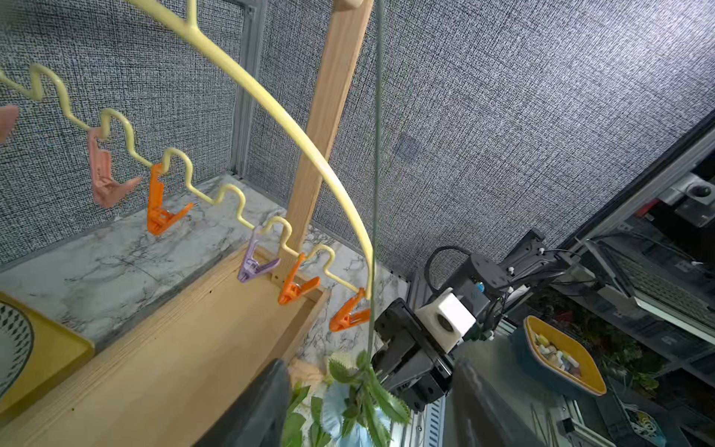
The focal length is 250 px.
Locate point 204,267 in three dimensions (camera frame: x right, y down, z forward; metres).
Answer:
(-0.366, 0.085, 0.566)

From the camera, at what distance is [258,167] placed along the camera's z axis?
86.9cm

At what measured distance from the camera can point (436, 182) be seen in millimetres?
715

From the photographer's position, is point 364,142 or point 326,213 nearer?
point 364,142

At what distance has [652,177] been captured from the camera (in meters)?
0.550

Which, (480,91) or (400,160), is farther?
(400,160)

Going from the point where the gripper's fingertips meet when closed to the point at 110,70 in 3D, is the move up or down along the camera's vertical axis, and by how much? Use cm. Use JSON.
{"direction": "up", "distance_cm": 31.9}

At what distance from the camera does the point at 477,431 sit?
0.075 m

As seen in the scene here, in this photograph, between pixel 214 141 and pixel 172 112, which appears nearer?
pixel 172 112

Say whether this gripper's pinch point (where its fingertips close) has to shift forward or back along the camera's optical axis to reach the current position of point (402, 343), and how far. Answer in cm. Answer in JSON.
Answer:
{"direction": "forward", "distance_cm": 16.9}

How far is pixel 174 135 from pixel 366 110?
0.492 meters

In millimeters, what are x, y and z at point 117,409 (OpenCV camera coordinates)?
(-356, 243, 356)

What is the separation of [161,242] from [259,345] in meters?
0.321

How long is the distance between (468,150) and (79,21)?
0.770 meters

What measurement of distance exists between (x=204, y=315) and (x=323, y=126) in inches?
16.28

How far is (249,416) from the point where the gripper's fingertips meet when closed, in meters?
0.045

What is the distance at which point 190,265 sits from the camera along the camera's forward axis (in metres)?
0.556

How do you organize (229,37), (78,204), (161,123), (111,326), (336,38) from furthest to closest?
(229,37)
(161,123)
(78,204)
(111,326)
(336,38)

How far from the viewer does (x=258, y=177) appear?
88.9 centimetres

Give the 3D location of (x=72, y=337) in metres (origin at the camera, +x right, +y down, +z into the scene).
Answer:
(-0.457, 0.159, 0.388)

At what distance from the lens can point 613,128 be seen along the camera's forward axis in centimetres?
54.6

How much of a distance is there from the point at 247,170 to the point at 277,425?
93.4 centimetres

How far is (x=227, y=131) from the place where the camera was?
77.3 centimetres

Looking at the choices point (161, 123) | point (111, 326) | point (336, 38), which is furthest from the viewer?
point (161, 123)

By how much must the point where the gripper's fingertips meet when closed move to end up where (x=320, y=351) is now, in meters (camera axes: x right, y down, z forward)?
(-0.098, 0.204, 0.456)

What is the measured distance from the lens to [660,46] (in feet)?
1.545

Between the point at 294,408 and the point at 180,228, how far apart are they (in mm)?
474
